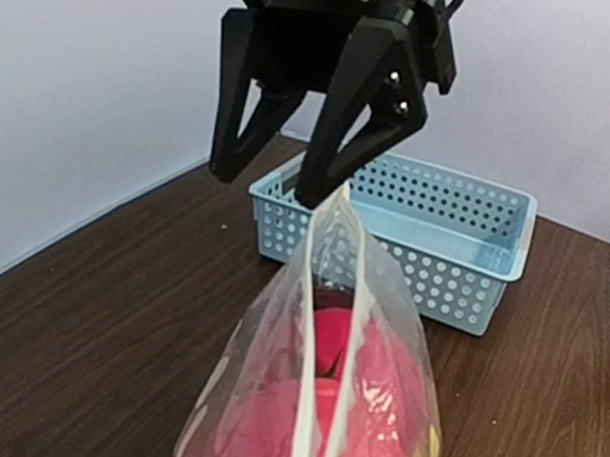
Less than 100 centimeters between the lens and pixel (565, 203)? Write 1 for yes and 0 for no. 1
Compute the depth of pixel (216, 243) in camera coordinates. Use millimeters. 592 millimeters.
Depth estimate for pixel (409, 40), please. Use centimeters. 18.6 centimeters.
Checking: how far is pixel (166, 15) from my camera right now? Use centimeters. 66.6 centimeters.
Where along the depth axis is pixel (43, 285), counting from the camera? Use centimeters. 50.2 centimeters.
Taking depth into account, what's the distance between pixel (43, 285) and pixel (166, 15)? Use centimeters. 42.0 centimeters.
